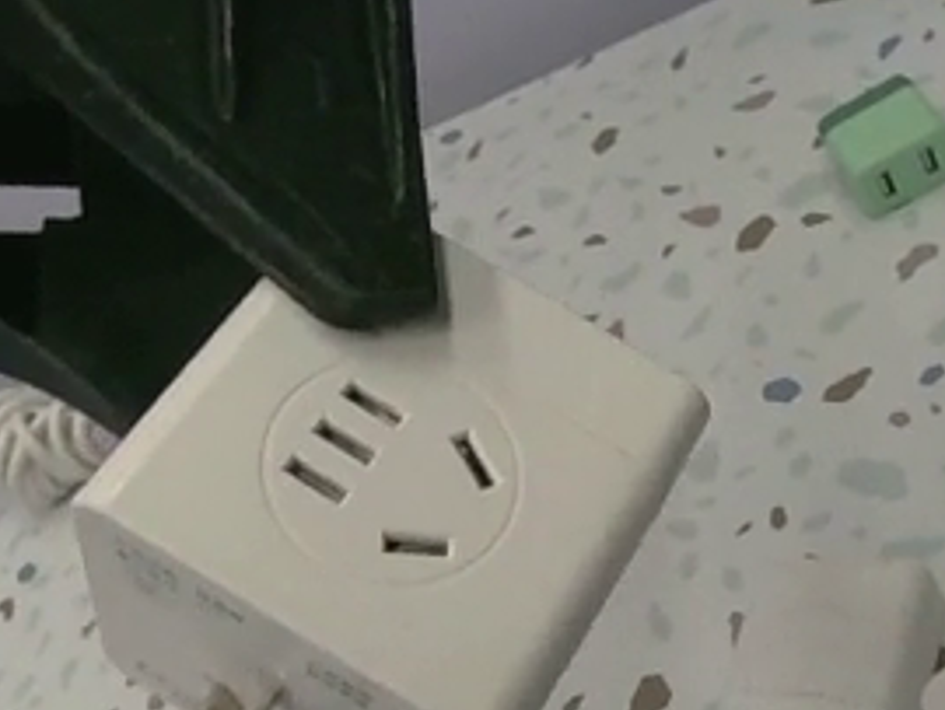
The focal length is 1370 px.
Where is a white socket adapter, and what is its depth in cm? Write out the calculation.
Location: (358, 533)
Edge pixels: (169, 388), (583, 637)
Span in the image = √((583 − 169)² + (637 − 388)²) = 483 px
Actual span ≈ 5.8 cm
Distance from the camera = focal length × actual span ÷ span in the image = 1370 × 5.8 ÷ 483 = 16.5 cm
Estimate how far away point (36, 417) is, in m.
0.70
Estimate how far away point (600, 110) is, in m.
0.70
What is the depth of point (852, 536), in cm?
45.1
